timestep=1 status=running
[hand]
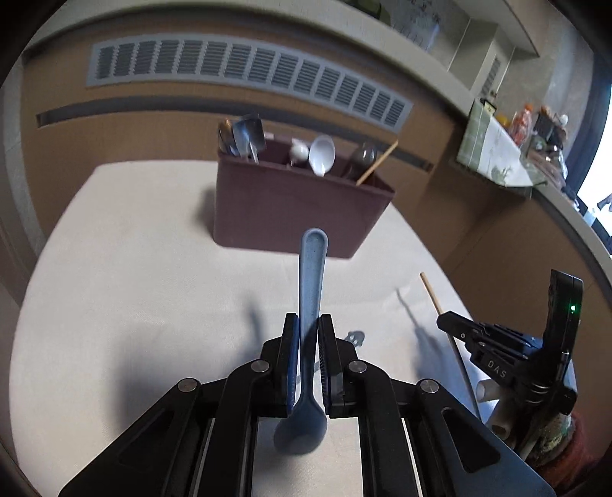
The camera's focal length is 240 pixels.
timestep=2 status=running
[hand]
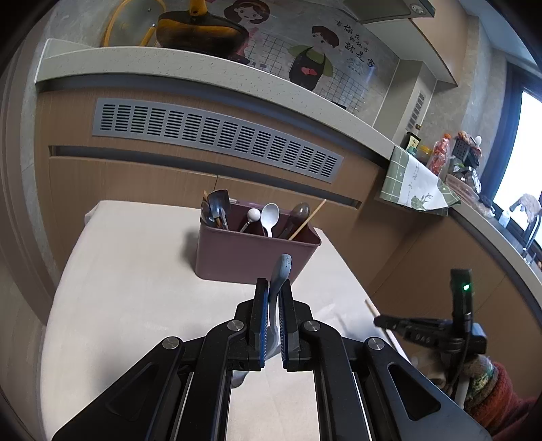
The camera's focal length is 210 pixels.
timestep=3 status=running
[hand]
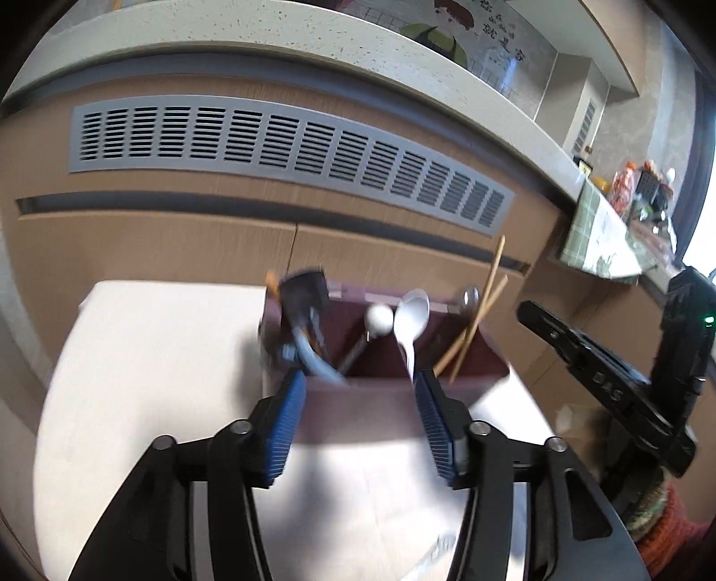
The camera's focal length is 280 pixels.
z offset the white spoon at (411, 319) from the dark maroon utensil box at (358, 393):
0.06 m
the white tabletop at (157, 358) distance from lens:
0.21 m
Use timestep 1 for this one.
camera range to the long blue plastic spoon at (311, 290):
0.11 m
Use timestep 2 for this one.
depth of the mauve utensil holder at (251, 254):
0.30 m
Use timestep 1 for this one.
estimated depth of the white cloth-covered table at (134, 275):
0.18 m
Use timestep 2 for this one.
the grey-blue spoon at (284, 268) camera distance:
0.10 m
